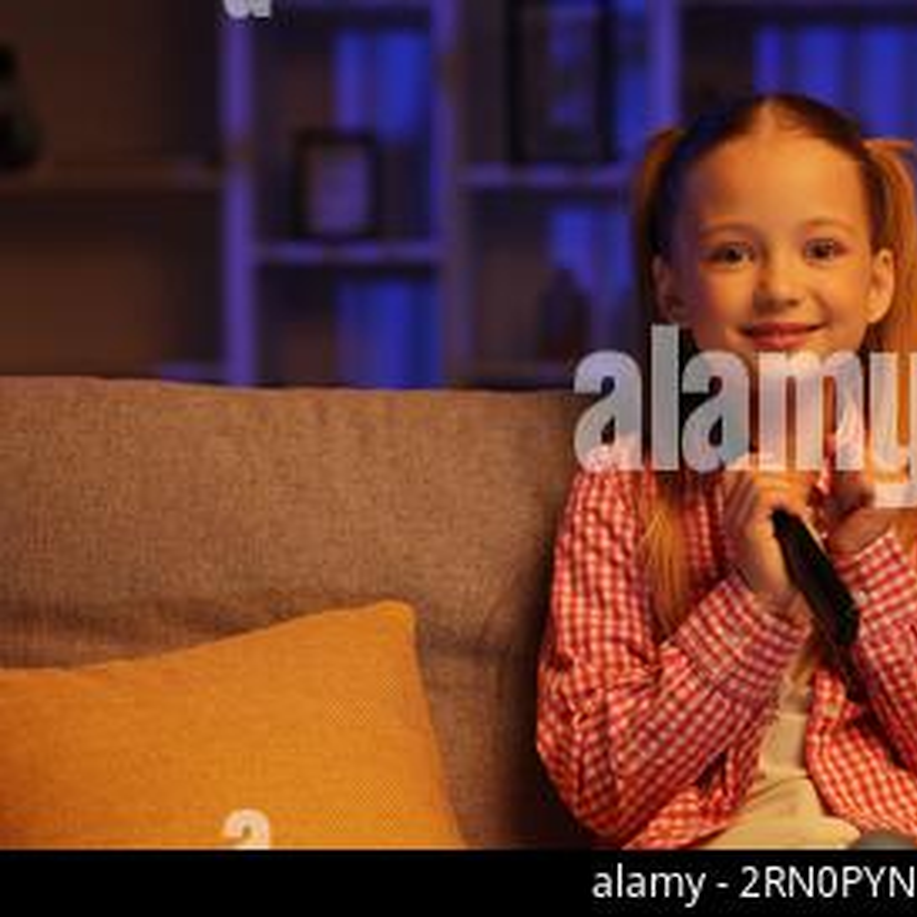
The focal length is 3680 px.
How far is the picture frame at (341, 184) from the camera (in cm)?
487.7
